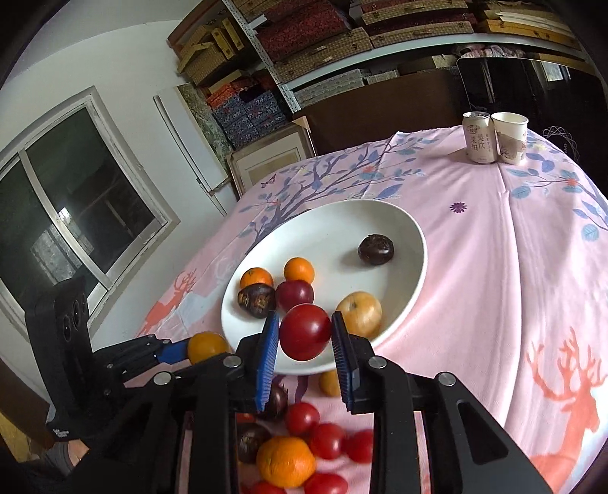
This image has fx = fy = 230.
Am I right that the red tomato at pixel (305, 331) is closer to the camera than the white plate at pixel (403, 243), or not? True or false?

true

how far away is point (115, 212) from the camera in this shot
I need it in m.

It's about 1.051 meters away.

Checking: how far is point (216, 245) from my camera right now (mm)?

It's about 520 millimeters away.

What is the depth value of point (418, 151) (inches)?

17.0 inches from the camera.

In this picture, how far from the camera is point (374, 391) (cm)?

Approximately 6.7 centimeters.

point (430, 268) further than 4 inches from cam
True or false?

true

